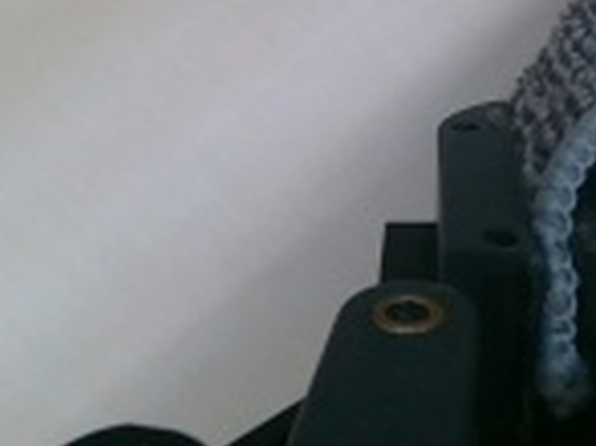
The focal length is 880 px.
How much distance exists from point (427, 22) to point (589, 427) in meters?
0.133

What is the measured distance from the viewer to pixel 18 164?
0.631ft

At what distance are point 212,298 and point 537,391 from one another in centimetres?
10.2

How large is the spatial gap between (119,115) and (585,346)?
0.134m

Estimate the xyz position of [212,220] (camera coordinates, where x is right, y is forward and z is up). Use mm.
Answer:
(-16, 185, 1)

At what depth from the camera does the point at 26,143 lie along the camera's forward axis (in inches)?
7.63

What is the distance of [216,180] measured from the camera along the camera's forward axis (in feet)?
0.616

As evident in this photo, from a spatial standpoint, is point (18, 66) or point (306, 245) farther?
point (18, 66)

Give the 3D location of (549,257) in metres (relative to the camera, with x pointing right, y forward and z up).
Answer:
(0.025, 0.086, -0.004)

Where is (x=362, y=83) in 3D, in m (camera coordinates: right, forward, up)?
(0.015, 0.194, 0.031)

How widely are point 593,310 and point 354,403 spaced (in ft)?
0.095

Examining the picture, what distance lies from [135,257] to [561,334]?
0.376 feet

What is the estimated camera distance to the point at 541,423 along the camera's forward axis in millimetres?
85

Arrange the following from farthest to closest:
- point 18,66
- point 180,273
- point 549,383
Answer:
point 18,66 → point 180,273 → point 549,383

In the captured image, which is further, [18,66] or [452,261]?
[18,66]

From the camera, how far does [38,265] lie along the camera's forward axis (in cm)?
18.4

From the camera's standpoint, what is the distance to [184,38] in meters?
0.201

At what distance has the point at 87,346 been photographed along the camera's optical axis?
6.98 inches

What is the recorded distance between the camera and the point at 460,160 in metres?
0.108

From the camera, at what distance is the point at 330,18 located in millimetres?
200

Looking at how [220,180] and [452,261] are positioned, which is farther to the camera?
[220,180]

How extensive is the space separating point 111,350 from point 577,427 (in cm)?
11.1

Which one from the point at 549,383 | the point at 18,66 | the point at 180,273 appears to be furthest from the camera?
the point at 18,66
